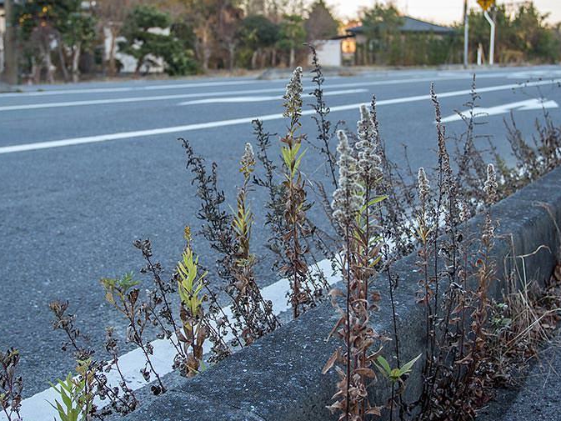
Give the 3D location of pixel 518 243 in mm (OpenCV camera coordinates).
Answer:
(868, 116, 2675)

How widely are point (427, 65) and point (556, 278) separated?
4052 centimetres

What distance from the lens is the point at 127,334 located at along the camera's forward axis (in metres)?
2.34

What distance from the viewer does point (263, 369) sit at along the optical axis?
1.60m

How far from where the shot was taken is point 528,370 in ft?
7.92

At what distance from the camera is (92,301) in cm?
297

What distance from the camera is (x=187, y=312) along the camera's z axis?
2007 millimetres

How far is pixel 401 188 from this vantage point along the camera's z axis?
391 cm

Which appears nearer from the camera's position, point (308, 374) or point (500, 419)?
point (308, 374)

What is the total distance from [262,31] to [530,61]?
89.9 feet

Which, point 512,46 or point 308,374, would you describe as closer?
point 308,374

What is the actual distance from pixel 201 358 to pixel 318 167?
3.77 metres

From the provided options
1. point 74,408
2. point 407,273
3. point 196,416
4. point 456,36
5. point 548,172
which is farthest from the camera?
point 456,36

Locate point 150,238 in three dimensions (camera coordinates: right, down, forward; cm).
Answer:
(-67, 14, 383)

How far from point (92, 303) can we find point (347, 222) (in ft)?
5.74

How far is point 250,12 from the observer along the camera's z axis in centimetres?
3938

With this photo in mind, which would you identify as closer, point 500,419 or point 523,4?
point 500,419

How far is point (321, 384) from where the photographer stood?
5.12 ft

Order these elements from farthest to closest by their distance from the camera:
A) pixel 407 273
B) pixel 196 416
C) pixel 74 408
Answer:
1. pixel 407 273
2. pixel 74 408
3. pixel 196 416

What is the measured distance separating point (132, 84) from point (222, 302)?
17.8m

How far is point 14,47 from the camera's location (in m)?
20.3

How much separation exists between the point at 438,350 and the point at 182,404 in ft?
2.88

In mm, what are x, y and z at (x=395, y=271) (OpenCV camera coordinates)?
(352, 184, 2257)
